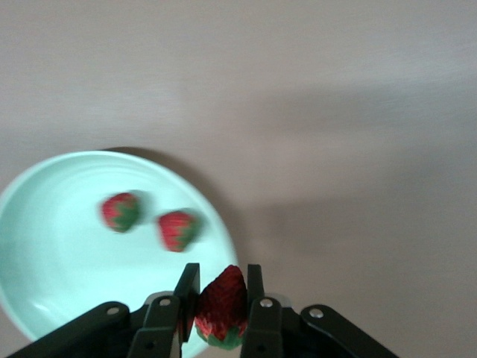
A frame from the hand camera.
In the real world, how wide is the red strawberry at (120, 210)? Answer: Approx. 27 millimeters.
Quick one: depth of the pale mint-green plate at (65, 265)? Answer: Approx. 255 millimeters.
So how far away from us is the red strawberry at (120, 210) in this picture? Answer: Approx. 211 millimeters.
